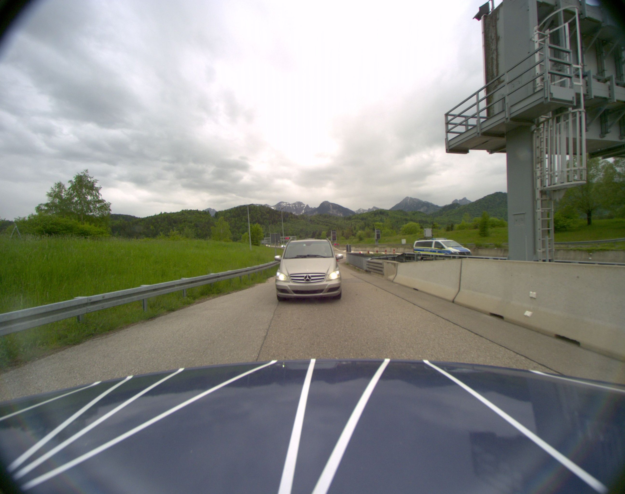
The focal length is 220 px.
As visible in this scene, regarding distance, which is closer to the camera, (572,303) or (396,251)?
(572,303)

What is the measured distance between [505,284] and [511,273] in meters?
0.25

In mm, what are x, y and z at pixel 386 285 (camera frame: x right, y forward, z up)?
(3006, 9087, -1499)

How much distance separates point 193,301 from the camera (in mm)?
7165

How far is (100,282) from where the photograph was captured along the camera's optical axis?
711cm

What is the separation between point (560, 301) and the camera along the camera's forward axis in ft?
11.3

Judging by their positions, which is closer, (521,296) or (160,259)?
(521,296)

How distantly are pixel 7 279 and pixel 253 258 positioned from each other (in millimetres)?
13131

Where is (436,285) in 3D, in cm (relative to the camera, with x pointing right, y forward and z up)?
(366, 654, -108)

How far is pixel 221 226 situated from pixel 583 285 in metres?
64.5

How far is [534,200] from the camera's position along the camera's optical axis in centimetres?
614

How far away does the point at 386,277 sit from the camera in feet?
33.5

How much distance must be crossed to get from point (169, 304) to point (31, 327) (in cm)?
336

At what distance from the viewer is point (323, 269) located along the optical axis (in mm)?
6136

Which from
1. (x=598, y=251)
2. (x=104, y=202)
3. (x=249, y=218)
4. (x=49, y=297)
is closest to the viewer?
(x=49, y=297)

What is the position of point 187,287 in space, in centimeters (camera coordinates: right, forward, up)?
(-377, 655, -114)

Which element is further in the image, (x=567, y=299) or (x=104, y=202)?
(x=104, y=202)

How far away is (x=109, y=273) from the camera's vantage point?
24.7 feet

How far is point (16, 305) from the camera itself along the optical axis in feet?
16.1

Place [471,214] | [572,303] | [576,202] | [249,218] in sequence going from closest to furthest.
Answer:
[572,303], [249,218], [576,202], [471,214]

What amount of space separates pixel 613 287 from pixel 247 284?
32.6 ft

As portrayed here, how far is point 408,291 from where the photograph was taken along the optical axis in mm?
7779

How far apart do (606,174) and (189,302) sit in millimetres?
51543
